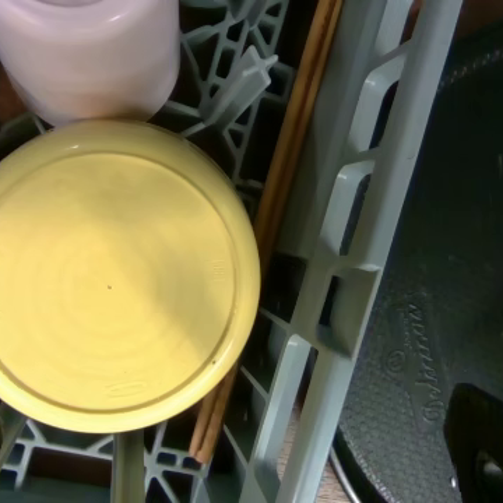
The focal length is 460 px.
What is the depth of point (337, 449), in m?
0.25
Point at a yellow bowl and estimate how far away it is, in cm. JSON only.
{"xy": [102, 278], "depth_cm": 13.8}
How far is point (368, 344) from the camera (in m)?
0.26
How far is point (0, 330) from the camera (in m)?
0.14
